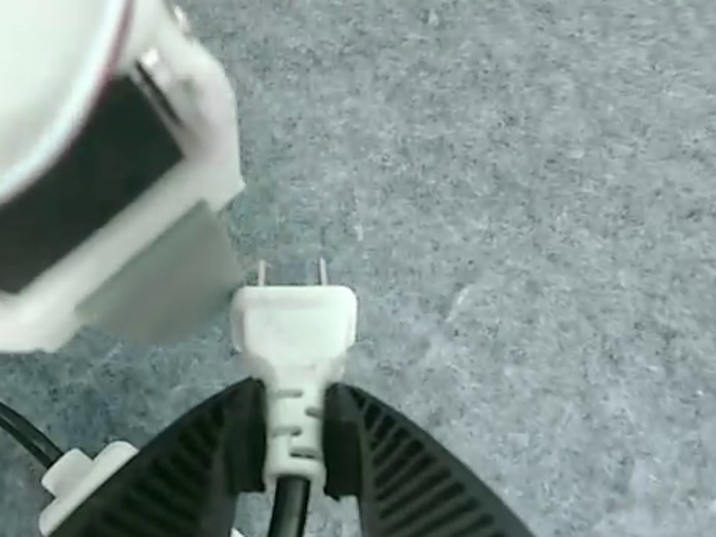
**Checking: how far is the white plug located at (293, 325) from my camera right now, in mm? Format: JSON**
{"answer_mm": 130}

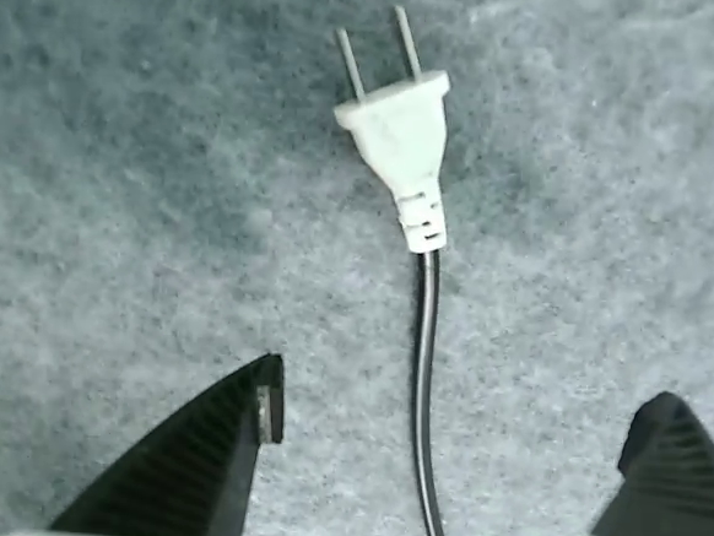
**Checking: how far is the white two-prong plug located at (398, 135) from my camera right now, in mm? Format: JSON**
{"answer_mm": 125}

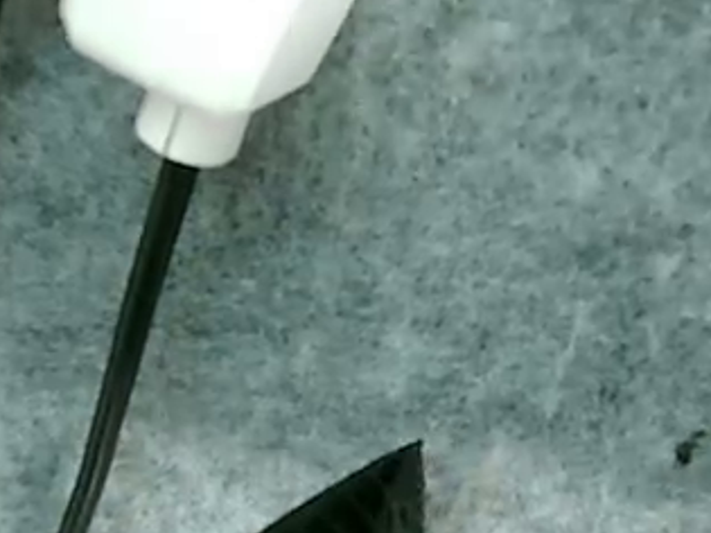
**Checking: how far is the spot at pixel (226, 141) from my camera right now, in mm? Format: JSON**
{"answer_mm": 103}

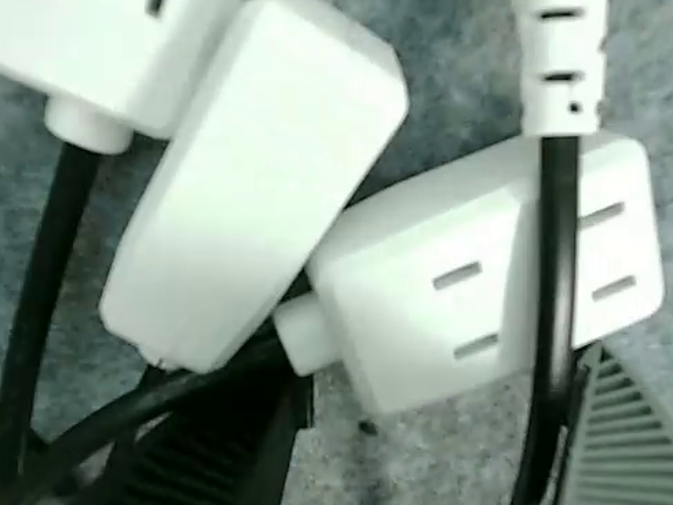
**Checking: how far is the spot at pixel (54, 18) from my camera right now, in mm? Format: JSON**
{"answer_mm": 73}

